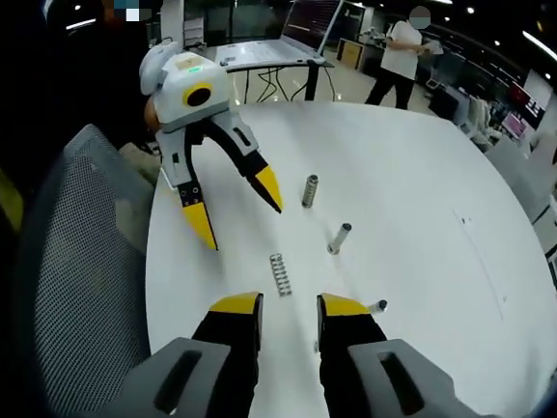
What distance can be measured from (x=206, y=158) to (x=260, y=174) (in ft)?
0.676

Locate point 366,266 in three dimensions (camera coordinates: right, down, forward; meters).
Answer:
(0.118, 0.079, 0.250)

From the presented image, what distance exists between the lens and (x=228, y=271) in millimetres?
239

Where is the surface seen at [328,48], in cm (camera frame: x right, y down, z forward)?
(129.9, -428.1, 409.4)

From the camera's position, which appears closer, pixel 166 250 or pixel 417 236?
pixel 166 250

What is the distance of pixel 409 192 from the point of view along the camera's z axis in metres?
0.343

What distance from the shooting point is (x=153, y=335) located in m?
0.178

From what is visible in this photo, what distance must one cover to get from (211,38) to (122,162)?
6.063m

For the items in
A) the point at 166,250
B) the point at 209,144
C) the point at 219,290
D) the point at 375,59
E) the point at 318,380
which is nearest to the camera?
the point at 318,380

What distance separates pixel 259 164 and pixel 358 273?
0.185 metres

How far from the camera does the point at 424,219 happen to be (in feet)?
0.997

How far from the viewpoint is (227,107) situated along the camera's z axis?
0.194 metres

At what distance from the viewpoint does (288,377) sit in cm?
16.5

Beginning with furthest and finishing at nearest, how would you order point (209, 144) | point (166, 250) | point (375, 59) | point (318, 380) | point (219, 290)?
point (375, 59) → point (209, 144) → point (166, 250) → point (219, 290) → point (318, 380)

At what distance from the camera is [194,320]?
198 millimetres

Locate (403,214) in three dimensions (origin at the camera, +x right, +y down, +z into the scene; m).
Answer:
(0.218, 0.011, 0.309)

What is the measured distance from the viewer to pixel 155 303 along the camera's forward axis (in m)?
0.203

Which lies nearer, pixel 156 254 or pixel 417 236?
pixel 156 254

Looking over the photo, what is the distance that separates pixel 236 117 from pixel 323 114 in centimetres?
37.4

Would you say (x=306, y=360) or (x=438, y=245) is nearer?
(x=306, y=360)

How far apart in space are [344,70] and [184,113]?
4.691 m

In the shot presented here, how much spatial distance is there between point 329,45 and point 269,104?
18.322 ft

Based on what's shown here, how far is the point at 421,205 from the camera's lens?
1.065ft
